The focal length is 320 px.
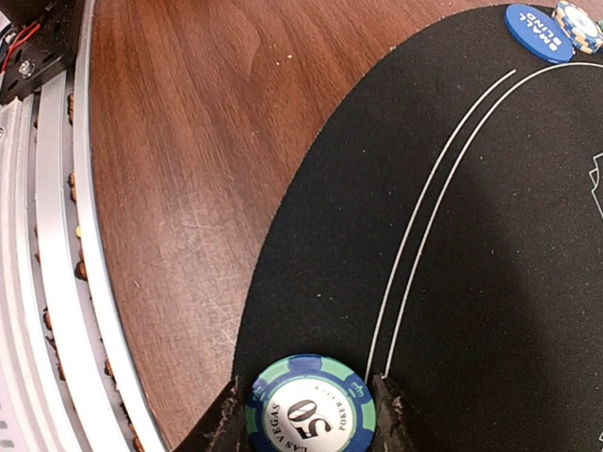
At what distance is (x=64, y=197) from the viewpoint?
125mm

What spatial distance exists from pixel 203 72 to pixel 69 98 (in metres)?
0.092

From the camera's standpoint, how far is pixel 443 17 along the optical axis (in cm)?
13.8

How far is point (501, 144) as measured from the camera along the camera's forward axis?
115 millimetres

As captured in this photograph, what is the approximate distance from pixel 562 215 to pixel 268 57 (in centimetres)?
15.0

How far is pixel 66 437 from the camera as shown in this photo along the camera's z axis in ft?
0.308

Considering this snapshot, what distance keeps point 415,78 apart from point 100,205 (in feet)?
0.491

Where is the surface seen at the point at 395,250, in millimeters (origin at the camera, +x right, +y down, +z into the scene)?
(31, 9, 107)

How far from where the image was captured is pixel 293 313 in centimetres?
10.4

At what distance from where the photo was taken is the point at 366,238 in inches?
4.28

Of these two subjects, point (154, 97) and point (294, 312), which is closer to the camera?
point (294, 312)

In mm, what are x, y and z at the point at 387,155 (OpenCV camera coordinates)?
(31, -26, 116)

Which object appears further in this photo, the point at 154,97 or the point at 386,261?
the point at 154,97

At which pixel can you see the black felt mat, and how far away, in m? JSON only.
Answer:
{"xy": [471, 283], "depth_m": 0.102}

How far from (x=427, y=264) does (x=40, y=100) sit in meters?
0.234

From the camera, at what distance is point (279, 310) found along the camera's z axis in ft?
0.342

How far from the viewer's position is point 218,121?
0.415 ft
